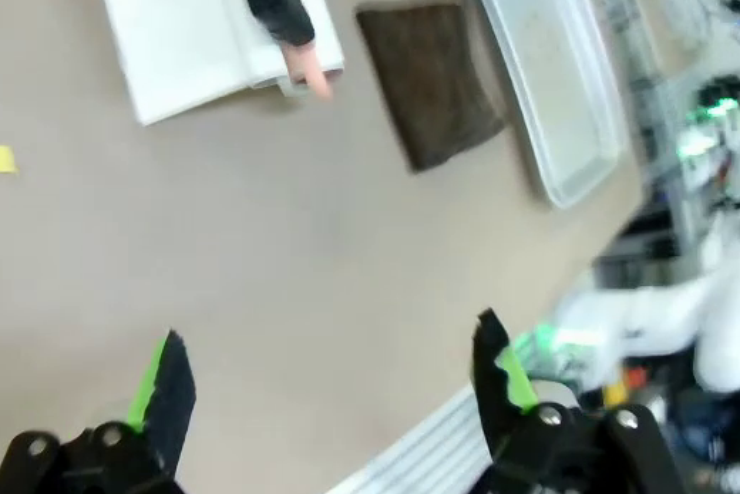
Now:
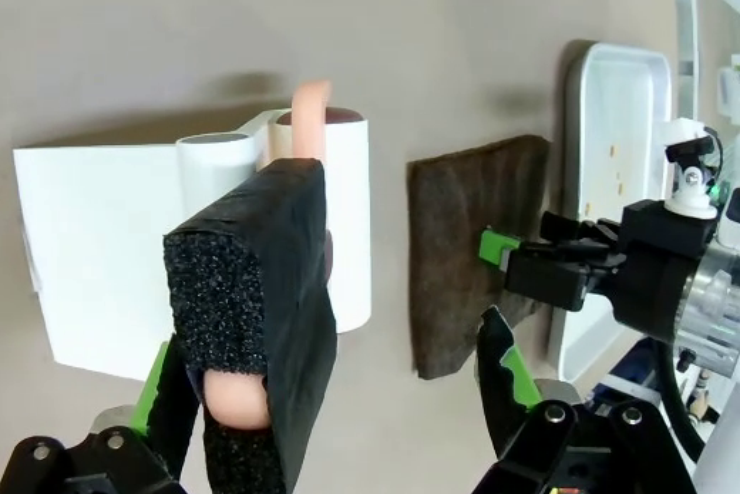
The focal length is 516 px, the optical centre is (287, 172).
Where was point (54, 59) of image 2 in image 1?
out of view
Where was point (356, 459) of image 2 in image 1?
[393, 247]
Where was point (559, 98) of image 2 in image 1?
out of view
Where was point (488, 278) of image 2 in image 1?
[449, 94]
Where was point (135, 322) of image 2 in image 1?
[195, 54]
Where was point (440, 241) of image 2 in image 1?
[396, 59]
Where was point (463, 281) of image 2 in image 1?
[427, 92]
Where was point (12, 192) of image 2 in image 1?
[108, 18]
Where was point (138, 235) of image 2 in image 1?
out of view
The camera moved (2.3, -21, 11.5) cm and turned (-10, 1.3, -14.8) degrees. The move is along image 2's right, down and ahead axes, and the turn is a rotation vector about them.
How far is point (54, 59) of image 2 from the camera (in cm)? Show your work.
In image 1: out of view, so can't triangulate
Depth ≈ 20.6 cm
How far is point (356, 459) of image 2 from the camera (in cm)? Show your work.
In image 1: (393, 247)
Lens distortion: too large to triangulate
Depth ≈ 35.0 cm
